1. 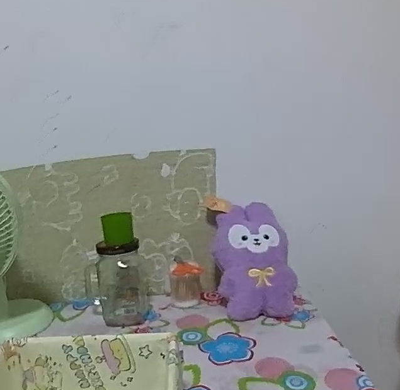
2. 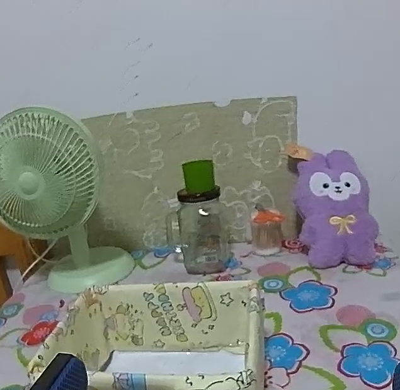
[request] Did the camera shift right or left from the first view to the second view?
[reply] left
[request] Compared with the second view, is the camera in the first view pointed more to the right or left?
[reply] right
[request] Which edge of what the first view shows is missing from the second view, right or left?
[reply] right
